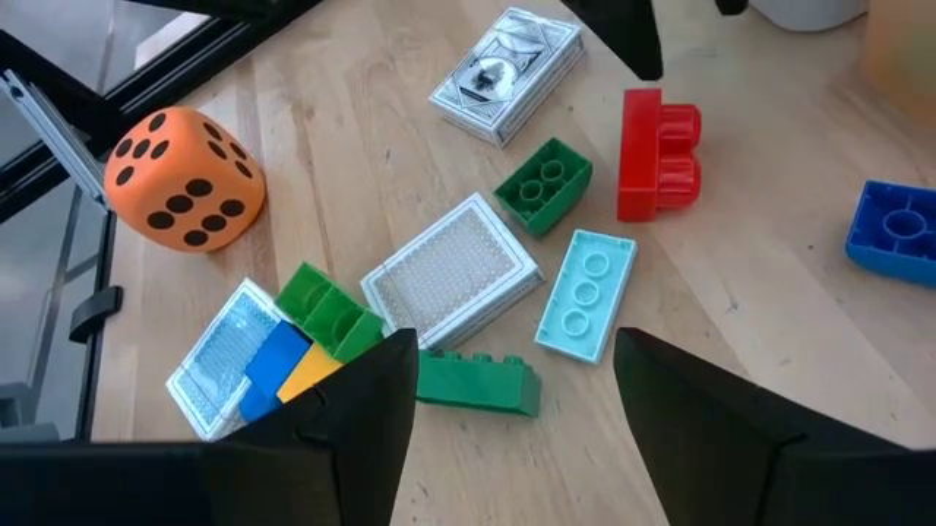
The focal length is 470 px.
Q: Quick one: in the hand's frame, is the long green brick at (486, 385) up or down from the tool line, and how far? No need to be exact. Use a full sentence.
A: Measured in the wrist cam image, the long green brick at (486, 385)'s vertical distance from the end effector's aim line is 3 in down.
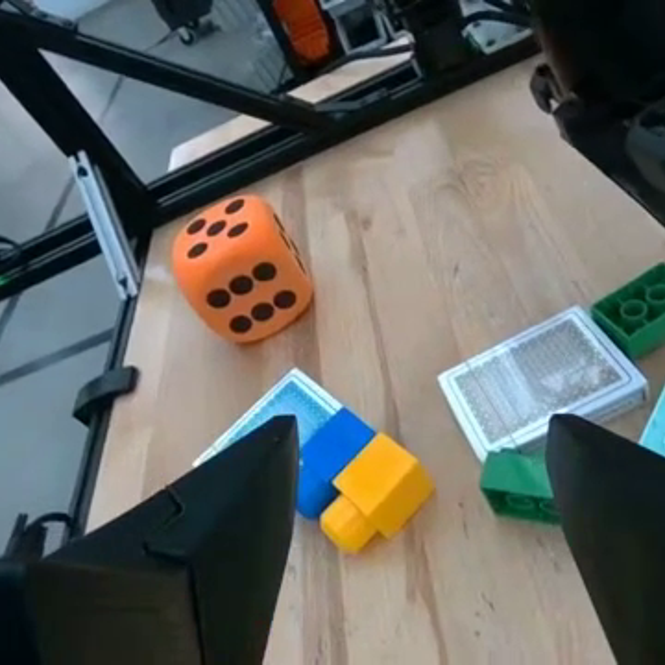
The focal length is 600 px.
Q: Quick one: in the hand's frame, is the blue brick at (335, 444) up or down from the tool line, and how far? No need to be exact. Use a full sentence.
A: Measured in the wrist cam image, the blue brick at (335, 444)'s vertical distance from the end effector's aim line is 5 in down.
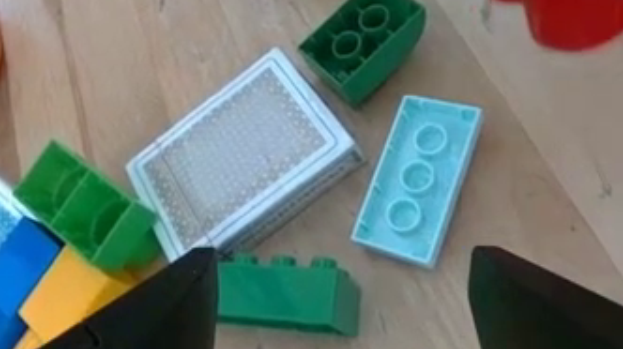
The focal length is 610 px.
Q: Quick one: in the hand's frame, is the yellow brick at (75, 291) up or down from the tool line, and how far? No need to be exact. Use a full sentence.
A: Measured in the wrist cam image, the yellow brick at (75, 291)'s vertical distance from the end effector's aim line is 3 in down.
